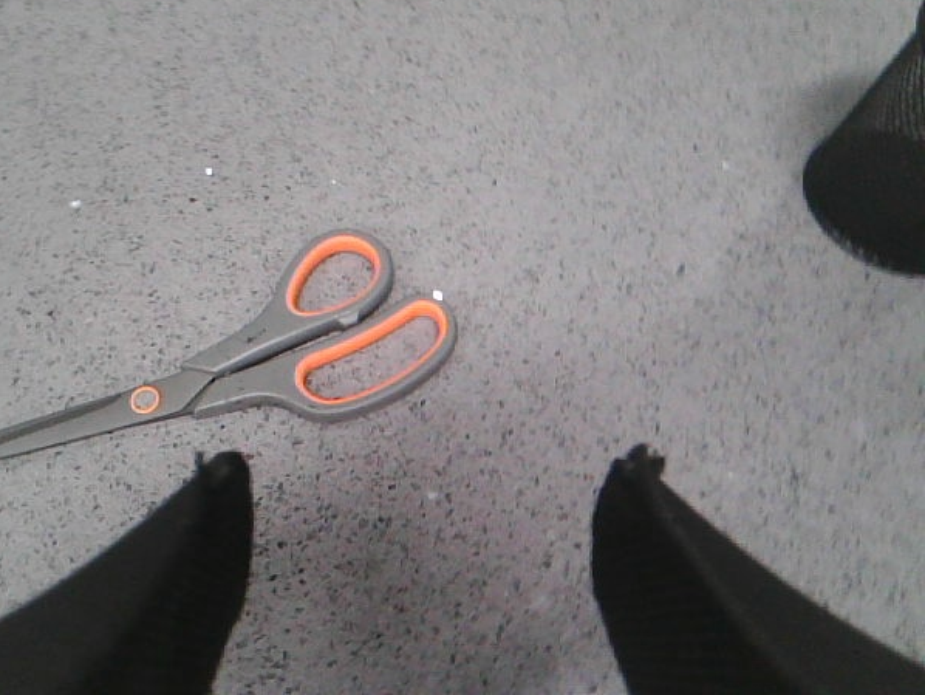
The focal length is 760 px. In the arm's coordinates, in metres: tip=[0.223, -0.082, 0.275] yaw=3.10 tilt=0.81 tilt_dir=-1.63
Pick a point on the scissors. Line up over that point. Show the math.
Scissors: pixel (260, 366)
Spot straight below the gripper: (402, 595)
Offset right in the image ≈ -0.057 m
Offset up in the image ≈ 0.080 m
Image right, in the arm's axes = (cos(yaw), sin(yaw)) = (cos(3.10), sin(3.10)) = (-0.999, 0.042)
Image up, in the arm's axes = (-sin(yaw), cos(yaw)) = (-0.042, -0.999)
Move = offset right * image right + offset up * image up = -0.057 * (-0.999, 0.042) + 0.080 * (-0.042, -0.999) = (0.054, -0.082) m
Target = tip + move = (0.223, -0.082) + (0.054, -0.082) = (0.277, -0.164) m
Distance to move = sqrt(0.054^2 + (-0.082)^2) = 0.098 m
Lined up before the move (within 0.02 m)? 0.098 >= 0.02, so no
